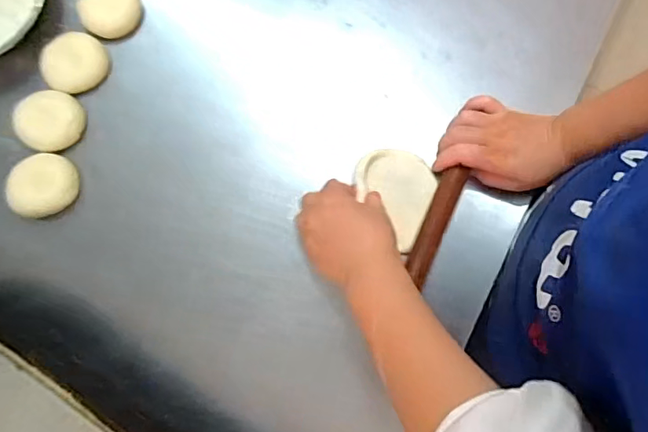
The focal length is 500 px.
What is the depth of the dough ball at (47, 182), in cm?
53.5
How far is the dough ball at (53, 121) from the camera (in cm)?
55.4
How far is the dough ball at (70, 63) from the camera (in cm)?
56.3
